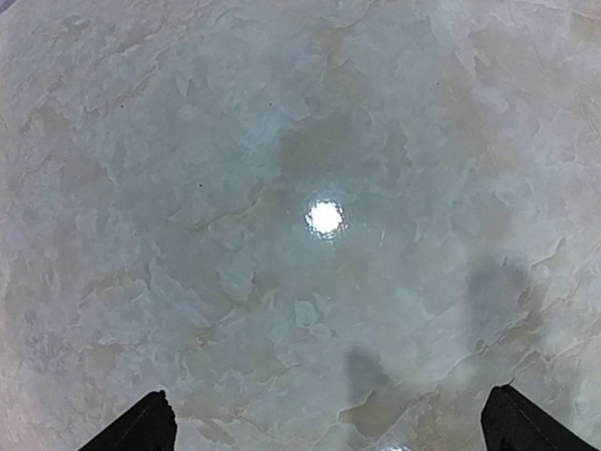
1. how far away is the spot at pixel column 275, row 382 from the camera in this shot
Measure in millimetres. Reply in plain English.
The spot at pixel column 275, row 382 lies at roughly 246mm from the camera.
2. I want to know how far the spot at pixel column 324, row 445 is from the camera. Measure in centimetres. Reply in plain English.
The spot at pixel column 324, row 445 is at a depth of 23.5cm.
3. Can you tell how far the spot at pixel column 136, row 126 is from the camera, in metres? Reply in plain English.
The z-distance from the camera to the spot at pixel column 136, row 126 is 0.287m.
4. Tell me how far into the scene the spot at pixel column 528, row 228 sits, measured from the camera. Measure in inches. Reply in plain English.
The distance between the lens and the spot at pixel column 528, row 228 is 8.4in.
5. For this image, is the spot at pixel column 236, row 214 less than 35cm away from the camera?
yep
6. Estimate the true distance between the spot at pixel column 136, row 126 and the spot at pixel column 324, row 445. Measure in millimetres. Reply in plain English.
A string stretched from the spot at pixel column 136, row 126 to the spot at pixel column 324, row 445 would measure 267mm.
